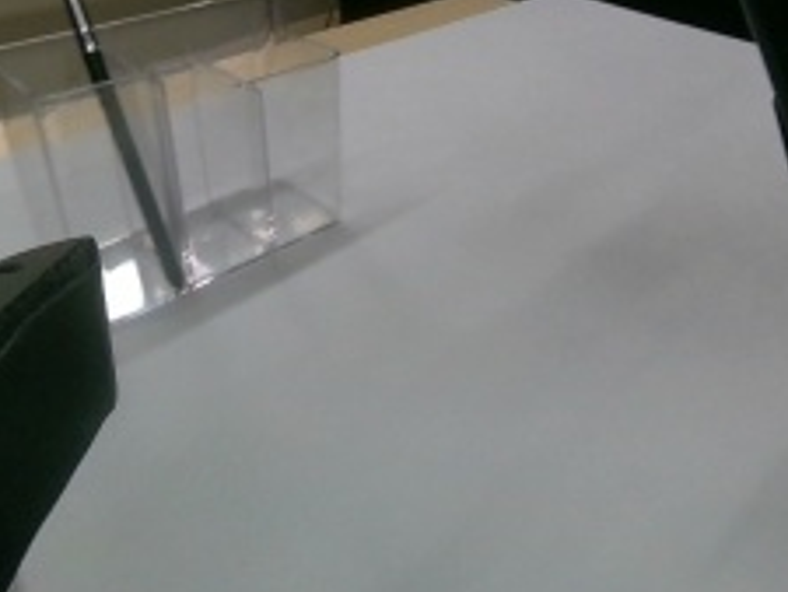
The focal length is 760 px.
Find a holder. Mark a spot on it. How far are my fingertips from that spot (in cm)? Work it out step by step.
Where the fingertips would meet: pixel (462, 263), depth ≈ 11.4 cm
Holder: pixel (222, 92), depth ≈ 29.1 cm
Ahead = object depth - fingertip depth = 29.1 - 11.4 = 17.7 cm
Right of the fingertips ≈ -7.7 cm
Down from the fingertips ≈ -5.4 cm
Straight-line distance = √(ahead² + right² + down²) = √(17.7² + (-7.7)² + (-5.4)²) = 20.0 cm
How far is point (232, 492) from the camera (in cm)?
23.8
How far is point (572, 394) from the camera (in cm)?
27.7
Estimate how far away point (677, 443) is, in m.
0.26
